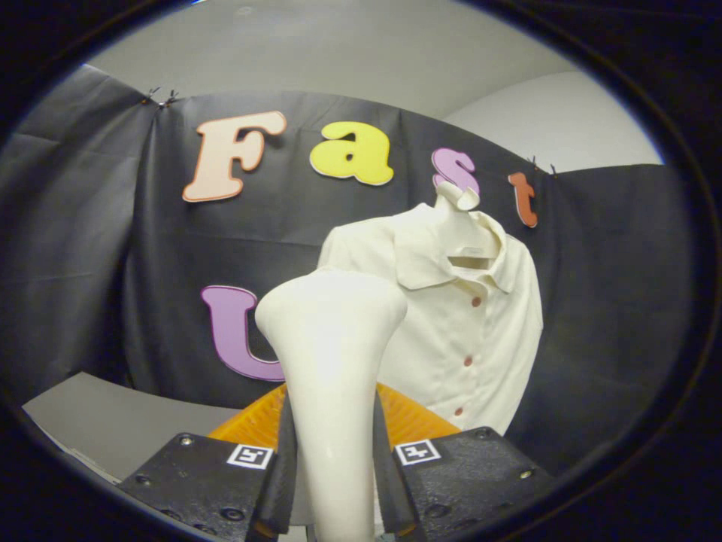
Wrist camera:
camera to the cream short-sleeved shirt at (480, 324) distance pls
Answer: around 311 millimetres
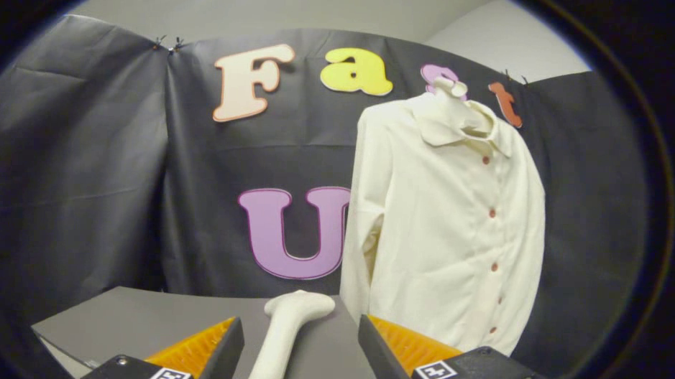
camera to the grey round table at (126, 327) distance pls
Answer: around 181 millimetres
